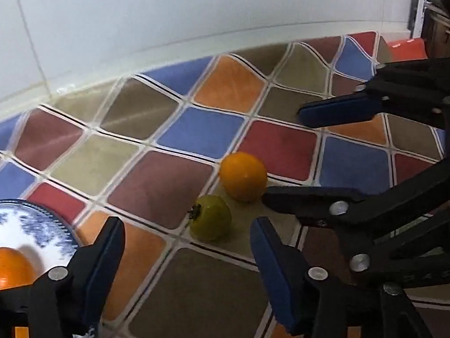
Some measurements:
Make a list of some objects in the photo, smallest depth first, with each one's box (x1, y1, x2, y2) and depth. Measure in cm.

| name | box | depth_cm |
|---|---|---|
| small green fruit | [189, 195, 232, 242] | 16.2 |
| orange fruit | [219, 152, 267, 203] | 18.1 |

